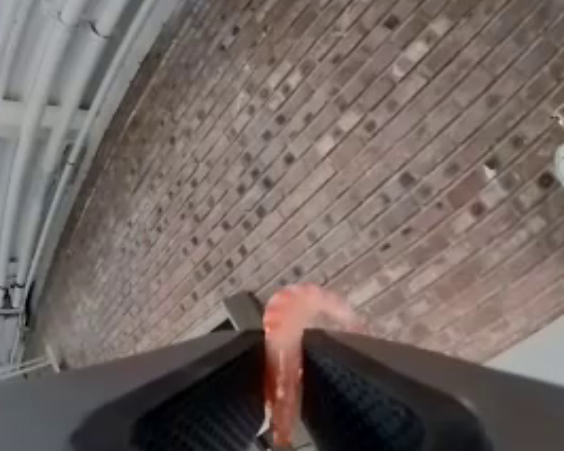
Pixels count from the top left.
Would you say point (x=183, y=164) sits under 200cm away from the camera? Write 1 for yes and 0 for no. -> 1
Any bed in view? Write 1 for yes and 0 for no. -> 0
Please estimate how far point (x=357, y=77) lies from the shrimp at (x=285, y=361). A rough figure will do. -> 90cm
